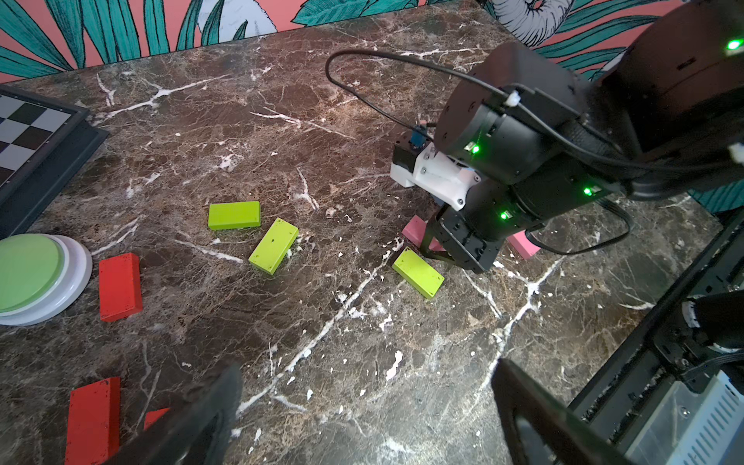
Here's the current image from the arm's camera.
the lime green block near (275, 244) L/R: left
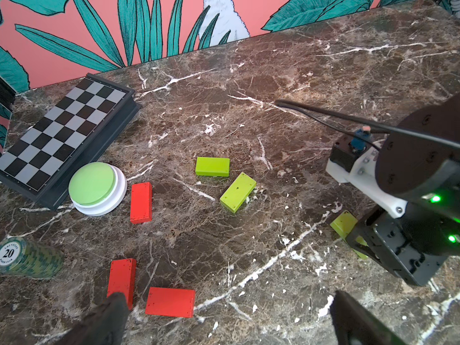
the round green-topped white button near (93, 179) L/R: left
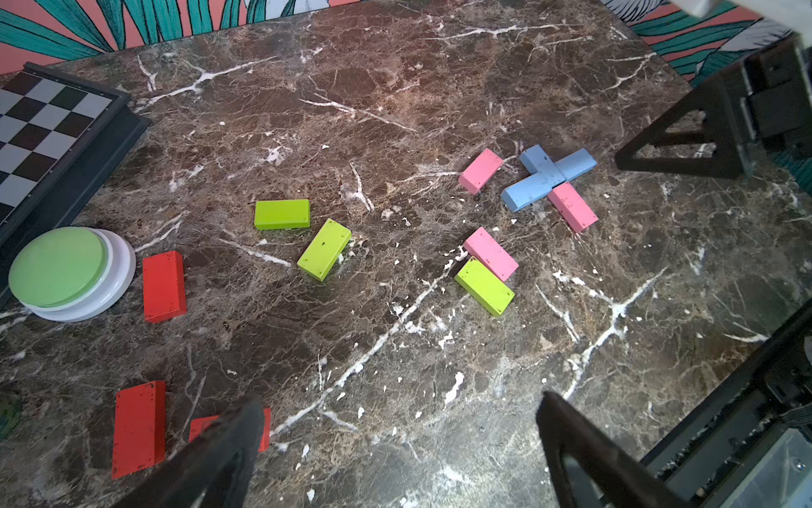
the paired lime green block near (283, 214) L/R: left
